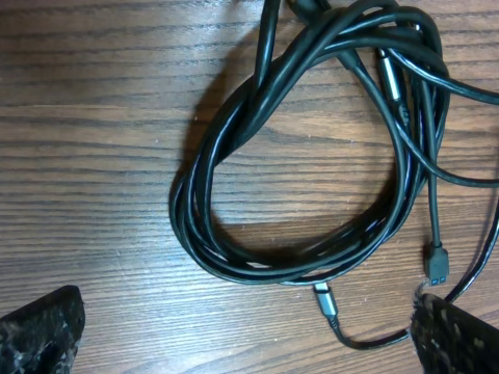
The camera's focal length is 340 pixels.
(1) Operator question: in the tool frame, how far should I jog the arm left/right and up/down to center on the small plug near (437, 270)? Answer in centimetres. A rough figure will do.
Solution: right 13 cm, down 8 cm
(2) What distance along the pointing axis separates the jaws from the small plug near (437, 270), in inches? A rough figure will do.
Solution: 4 in
